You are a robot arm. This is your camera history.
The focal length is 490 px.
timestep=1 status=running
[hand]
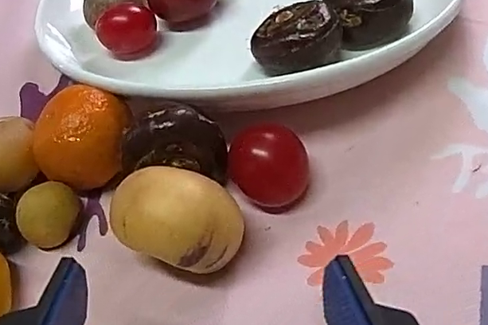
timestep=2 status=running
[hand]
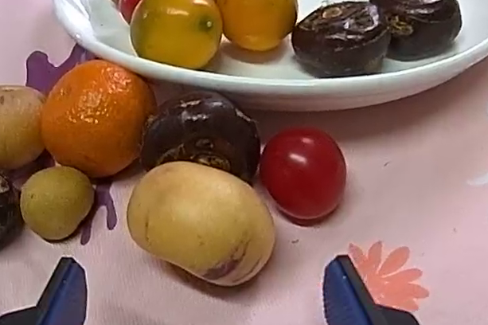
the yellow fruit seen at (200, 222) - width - 31 mm.
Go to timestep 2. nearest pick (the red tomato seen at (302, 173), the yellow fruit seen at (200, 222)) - The yellow fruit.
